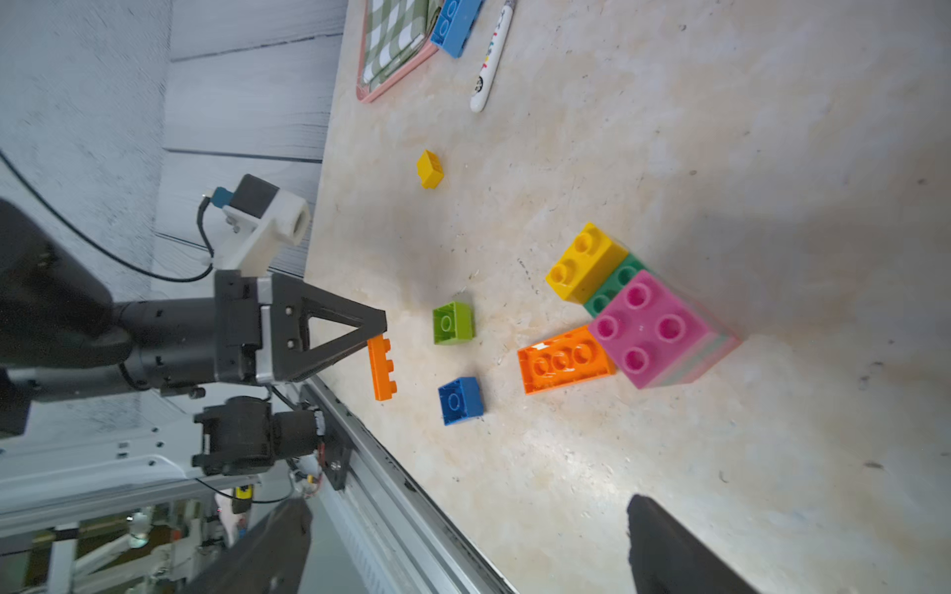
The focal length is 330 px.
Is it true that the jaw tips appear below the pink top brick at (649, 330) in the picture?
Yep.
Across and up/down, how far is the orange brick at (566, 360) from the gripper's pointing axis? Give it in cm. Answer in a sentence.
The gripper should go 6.3cm to the right and 3.6cm down.
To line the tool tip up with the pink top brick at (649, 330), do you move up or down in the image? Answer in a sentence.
Move up in the image.
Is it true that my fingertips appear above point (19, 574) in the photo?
Yep.
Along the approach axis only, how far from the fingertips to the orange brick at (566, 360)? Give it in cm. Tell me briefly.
Still 12.4cm.
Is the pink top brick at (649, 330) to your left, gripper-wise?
Nope.
